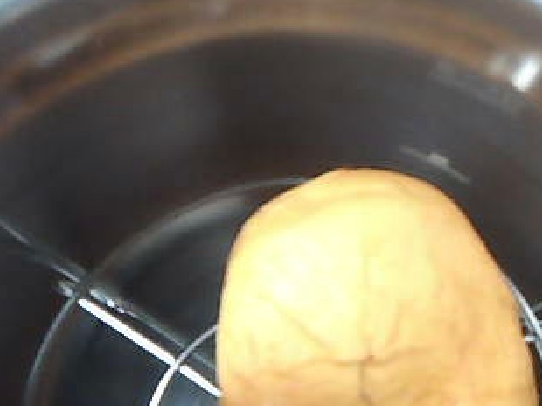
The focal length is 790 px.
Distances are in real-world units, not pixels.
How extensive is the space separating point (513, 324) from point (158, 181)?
0.227 ft

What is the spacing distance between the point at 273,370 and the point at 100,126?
0.05 m

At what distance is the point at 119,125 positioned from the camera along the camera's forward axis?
0.430ft

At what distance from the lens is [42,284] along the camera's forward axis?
0.488ft

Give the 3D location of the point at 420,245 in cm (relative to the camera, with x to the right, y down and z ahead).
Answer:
(2.0, 0.6, 10.4)

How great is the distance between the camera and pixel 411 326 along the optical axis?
10.0cm

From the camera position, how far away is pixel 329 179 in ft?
0.37

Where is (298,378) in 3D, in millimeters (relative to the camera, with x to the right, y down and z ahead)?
(3, 22, 99)

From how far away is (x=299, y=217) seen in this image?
0.11 m

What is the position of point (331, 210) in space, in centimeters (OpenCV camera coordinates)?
(0.8, 0.1, 10.7)

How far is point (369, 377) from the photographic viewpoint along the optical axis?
3.86 inches

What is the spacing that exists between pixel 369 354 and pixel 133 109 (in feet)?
0.19

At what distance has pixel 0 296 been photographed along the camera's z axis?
0.466 ft

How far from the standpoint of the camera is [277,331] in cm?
10.1

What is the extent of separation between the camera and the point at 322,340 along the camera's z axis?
9.9cm
